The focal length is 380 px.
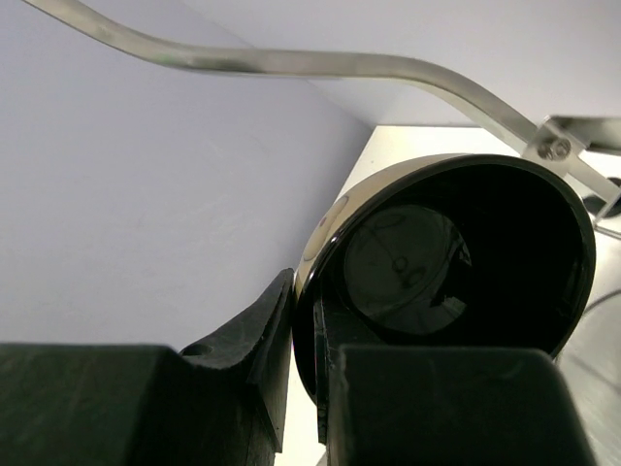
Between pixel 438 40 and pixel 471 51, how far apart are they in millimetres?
25

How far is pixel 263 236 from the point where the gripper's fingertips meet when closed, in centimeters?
49.8

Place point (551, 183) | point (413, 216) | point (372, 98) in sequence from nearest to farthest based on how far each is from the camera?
point (551, 183) → point (413, 216) → point (372, 98)

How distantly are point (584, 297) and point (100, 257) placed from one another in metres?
0.625

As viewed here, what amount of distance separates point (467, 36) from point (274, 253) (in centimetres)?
47.0

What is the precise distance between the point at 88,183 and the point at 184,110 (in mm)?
177

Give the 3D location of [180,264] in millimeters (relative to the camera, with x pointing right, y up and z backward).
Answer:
(-223, -55, -620)

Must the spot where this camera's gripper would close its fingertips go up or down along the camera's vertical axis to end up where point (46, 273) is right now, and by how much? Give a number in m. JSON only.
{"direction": "down", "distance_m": 0.046}

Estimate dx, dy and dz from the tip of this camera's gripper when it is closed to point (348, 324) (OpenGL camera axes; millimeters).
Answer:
(13, -4, 59)

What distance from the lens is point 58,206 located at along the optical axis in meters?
0.555

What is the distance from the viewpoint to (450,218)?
17.3 centimetres

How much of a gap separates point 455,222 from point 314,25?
0.271 meters

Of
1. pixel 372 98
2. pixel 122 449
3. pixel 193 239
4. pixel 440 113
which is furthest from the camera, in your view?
pixel 193 239

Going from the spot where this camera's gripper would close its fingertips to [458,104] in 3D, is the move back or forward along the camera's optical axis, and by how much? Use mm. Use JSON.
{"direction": "forward", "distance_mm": 32}

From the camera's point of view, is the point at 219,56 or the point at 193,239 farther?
the point at 193,239

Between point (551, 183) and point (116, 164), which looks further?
point (116, 164)

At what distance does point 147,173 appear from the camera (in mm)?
573

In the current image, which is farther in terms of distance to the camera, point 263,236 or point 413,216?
point 263,236

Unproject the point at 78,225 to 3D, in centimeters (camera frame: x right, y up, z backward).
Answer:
(-36.1, 0.8, -56.8)

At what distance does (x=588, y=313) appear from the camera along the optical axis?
0.197m

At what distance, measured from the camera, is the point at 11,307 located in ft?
1.887

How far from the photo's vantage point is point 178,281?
0.625 metres

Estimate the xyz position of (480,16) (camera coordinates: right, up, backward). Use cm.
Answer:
(9.6, 12.7, -22.3)

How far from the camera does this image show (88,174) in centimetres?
55.4

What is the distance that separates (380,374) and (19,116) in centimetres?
65.7

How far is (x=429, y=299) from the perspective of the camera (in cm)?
18.2

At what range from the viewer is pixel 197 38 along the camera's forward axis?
54.1 centimetres
